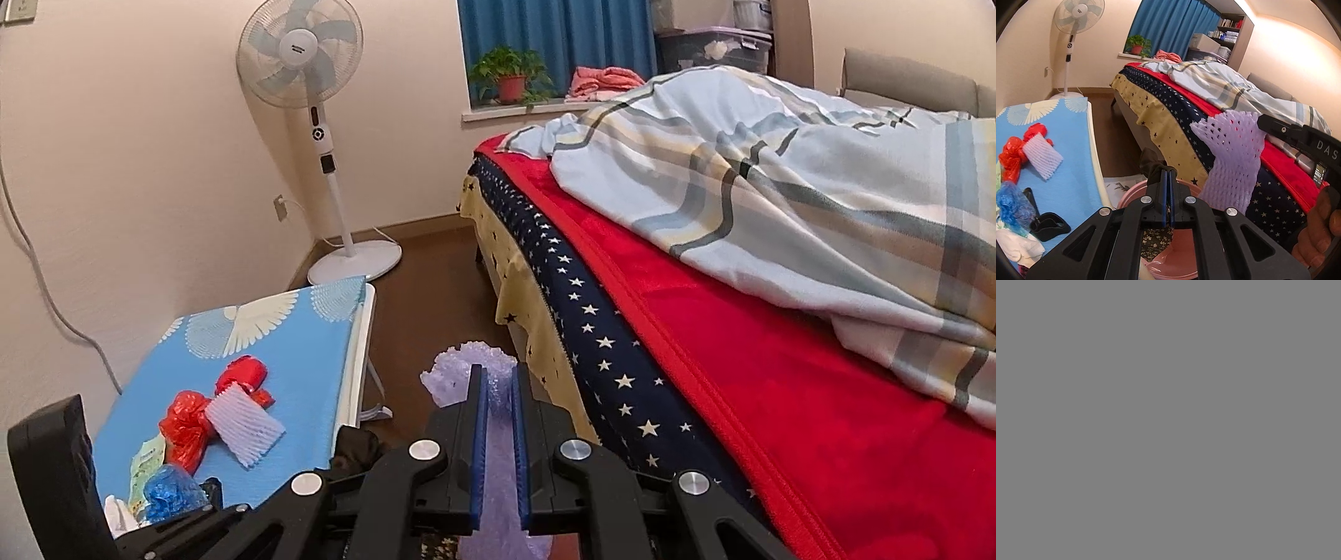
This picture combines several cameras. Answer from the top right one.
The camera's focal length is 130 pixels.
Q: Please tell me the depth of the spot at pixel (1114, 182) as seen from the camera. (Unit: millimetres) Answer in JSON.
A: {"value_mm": 549}
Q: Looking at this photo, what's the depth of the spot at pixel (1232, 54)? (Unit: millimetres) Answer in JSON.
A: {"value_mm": 1899}
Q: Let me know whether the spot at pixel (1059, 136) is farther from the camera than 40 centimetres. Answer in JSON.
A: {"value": false}
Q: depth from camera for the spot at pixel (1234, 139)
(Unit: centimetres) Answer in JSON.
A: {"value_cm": 14.9}
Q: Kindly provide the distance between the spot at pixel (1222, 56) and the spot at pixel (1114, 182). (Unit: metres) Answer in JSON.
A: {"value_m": 2.637}
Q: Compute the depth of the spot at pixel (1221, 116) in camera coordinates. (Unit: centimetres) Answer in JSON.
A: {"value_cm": 15.6}
